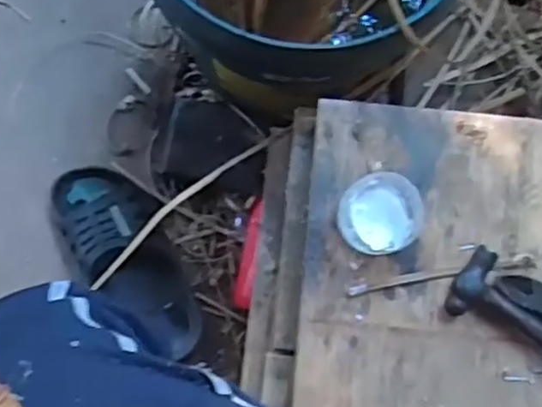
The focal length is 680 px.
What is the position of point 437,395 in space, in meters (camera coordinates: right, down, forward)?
(0.117, 0.134, 0.490)

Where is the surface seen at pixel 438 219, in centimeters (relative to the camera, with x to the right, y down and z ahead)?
(12.5, 1.2, 50.3)

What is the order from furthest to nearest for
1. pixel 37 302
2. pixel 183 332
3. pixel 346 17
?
1. pixel 183 332
2. pixel 346 17
3. pixel 37 302

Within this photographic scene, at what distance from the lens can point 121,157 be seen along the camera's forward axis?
0.814 m

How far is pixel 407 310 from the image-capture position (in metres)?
0.496

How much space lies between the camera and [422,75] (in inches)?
30.99

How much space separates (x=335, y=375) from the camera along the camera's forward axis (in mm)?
487

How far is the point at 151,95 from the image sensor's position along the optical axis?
0.833 metres

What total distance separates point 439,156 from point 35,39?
1.852 feet

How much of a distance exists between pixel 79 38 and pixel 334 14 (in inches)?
14.54

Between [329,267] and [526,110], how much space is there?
17.98 inches

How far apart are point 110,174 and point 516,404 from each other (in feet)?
1.697

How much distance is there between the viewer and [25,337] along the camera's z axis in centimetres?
36.1

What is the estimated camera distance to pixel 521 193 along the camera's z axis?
0.506 m

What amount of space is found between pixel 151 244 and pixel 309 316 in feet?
1.083

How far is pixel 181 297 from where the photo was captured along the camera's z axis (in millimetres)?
800

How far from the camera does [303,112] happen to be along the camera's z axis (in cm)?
58.1

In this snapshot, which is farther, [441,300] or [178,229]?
[178,229]

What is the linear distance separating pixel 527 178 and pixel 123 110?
501 millimetres

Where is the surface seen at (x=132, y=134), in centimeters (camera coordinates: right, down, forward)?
(-16.8, -8.4, 82.2)

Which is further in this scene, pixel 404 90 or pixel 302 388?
pixel 404 90

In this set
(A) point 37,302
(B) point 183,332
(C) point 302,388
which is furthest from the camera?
(B) point 183,332

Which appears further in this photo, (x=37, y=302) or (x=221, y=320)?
(x=221, y=320)
